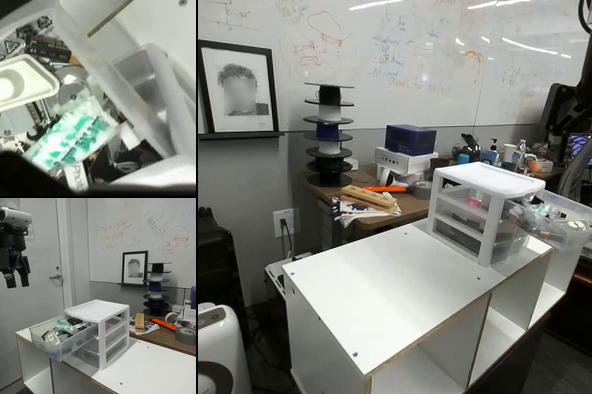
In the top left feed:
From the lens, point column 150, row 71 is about 16.5 inches away.
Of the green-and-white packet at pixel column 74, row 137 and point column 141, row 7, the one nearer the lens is the green-and-white packet at pixel column 74, row 137.
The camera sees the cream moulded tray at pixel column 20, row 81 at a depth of 13.5 inches.
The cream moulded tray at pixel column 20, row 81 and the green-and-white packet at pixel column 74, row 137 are 2.3 inches apart.
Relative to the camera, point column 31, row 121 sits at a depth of 13.7 inches.
